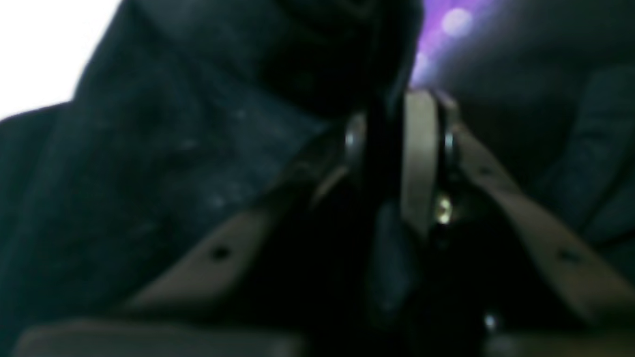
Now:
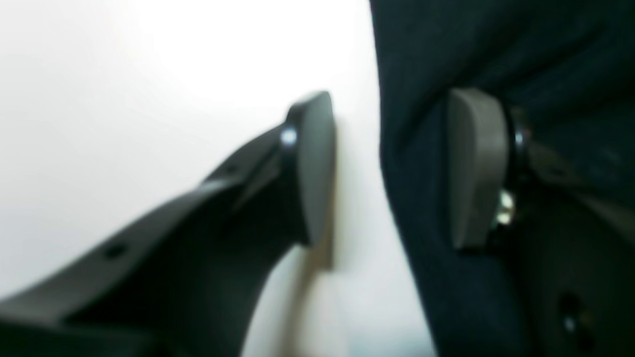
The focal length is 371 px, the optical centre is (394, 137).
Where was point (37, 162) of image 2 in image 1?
out of view
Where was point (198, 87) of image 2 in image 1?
out of view
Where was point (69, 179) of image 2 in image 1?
out of view
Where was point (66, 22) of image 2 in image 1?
out of view
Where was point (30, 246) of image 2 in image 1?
out of view
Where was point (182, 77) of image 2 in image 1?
out of view
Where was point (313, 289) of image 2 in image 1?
out of view
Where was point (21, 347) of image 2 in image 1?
on the gripper
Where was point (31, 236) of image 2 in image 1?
out of view
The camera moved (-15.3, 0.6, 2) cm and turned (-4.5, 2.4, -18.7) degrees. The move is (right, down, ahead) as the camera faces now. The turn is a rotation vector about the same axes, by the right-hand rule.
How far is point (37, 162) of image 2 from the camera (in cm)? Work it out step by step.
In image 1: out of view, so can't triangulate
Depth ≈ 11.1 cm
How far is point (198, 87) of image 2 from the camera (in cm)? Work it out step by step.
In image 1: out of view, so can't triangulate
Depth ≈ 11.7 cm
